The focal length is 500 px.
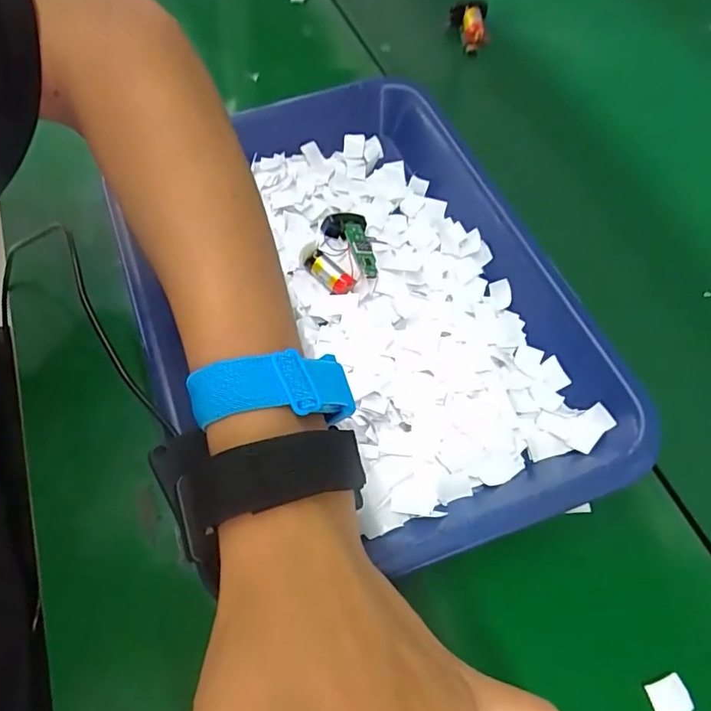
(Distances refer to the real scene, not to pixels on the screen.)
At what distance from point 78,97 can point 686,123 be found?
787 mm

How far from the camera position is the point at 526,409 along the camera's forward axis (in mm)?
305

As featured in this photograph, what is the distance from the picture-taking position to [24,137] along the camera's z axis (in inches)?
8.85

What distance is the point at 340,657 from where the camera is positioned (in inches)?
5.63

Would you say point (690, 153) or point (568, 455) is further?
point (690, 153)

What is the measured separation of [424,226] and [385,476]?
18.6 centimetres

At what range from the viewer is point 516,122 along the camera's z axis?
85.8 cm

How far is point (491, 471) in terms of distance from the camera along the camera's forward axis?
0.284m

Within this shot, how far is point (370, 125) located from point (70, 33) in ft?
0.796

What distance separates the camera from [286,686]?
138 millimetres

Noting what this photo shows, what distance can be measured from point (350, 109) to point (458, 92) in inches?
19.58

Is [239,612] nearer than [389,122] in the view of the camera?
Yes

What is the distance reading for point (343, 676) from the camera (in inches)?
5.49

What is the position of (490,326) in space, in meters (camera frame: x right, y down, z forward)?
(0.085, -0.018, 0.329)

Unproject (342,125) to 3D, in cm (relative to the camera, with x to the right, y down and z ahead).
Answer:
(-1.1, -17.8, 39.6)

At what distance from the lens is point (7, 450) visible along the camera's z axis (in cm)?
29.4

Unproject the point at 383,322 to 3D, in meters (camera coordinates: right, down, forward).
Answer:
(0.017, -0.021, 0.320)

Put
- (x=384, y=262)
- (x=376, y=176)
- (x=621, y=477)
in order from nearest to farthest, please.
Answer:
1. (x=621, y=477)
2. (x=384, y=262)
3. (x=376, y=176)

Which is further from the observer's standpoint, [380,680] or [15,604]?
[15,604]

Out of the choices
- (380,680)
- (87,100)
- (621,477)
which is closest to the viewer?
(380,680)

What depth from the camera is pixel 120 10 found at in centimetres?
22.0

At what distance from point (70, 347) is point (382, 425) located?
227 millimetres

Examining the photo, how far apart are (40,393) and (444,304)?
0.283m
